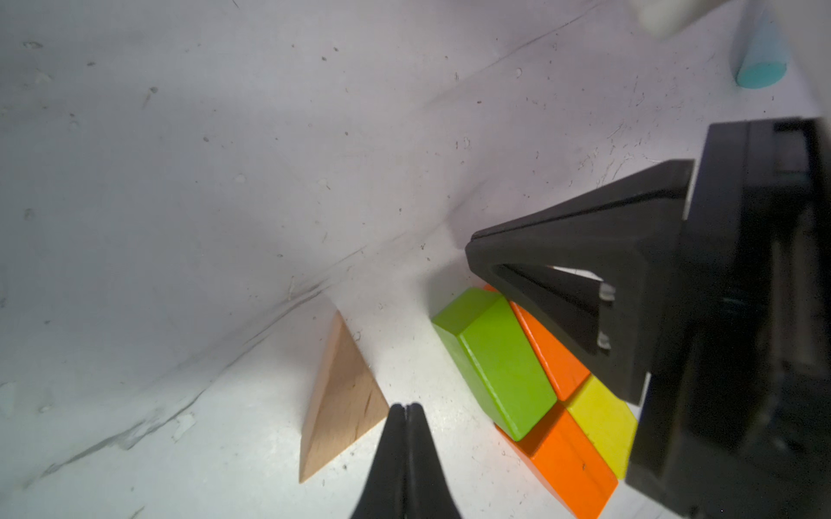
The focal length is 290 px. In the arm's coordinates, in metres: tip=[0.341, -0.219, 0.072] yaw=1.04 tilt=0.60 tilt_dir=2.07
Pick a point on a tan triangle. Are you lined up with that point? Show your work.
Tan triangle: pixel (343, 394)
Where the gripper would land, going straight down: (373, 368)
Offset right in the image ≈ -0.019 m
Offset up in the image ≈ 0.002 m
Image right, in the arm's axes = (cos(yaw), sin(yaw)) = (cos(1.04), sin(1.04)) = (0.506, 0.862)
Image up, in the arm's axes = (-sin(yaw), cos(yaw)) = (-0.862, 0.506)
Move = offset right × image right + offset up × image up = -0.019 × (0.506, 0.862) + 0.002 × (-0.862, 0.506) = (-0.011, -0.015) m
New position = tip + move = (0.341, -0.219) + (-0.011, -0.015) = (0.330, -0.234) m
Distance to move = √((-0.011)² + (-0.015)²) = 0.019 m
Lined up (within 0.02 m)? 0.019 < 0.02, so yes
